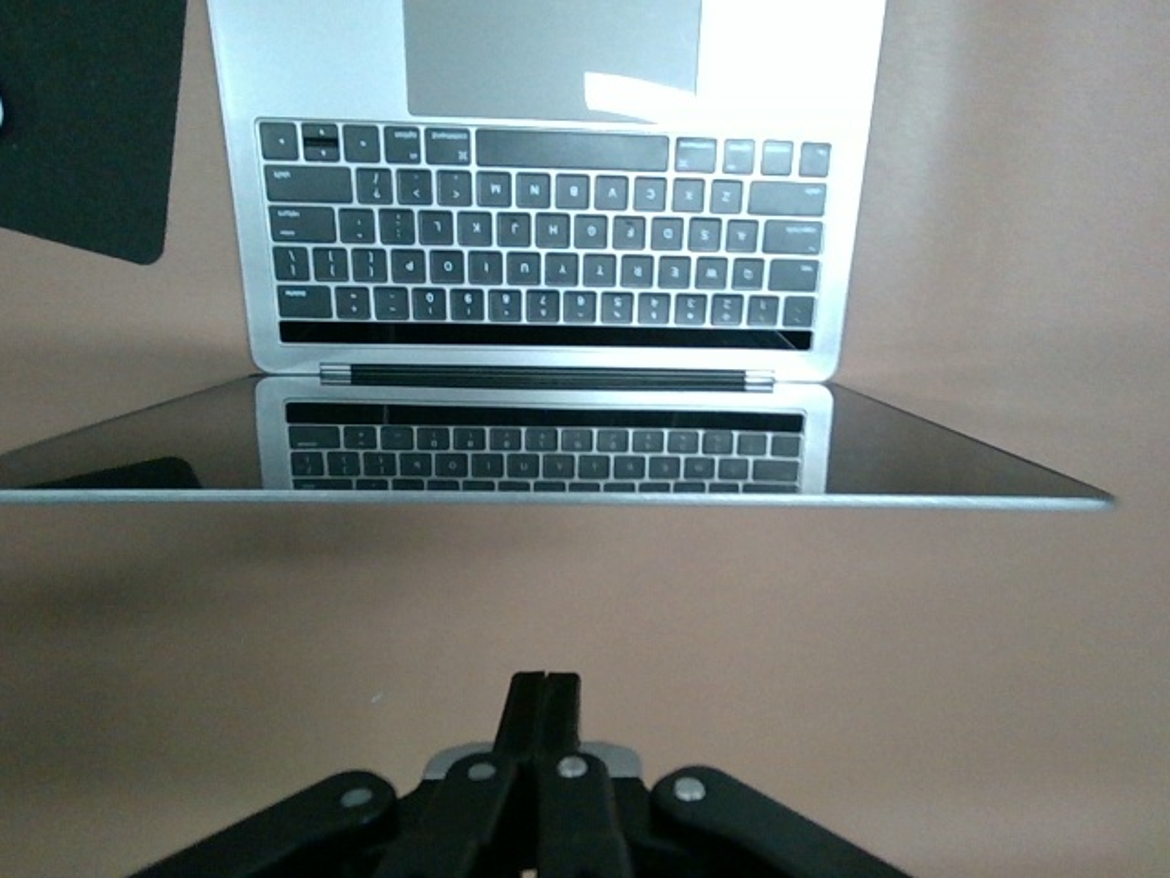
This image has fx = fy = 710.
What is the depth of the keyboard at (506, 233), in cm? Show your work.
Real span ≈ 27.2 cm
Edges: (269, 230), (823, 239)
Apparent span = sqrt((823 - 269)^2 + (239 - 230)^2) = 554 px
Distance = focal length * real span / apparent span = 710 * 27.2 / 554 = 34.9 cm
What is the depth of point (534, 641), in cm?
42.1
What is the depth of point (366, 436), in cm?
26.4
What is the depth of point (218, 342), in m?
0.358
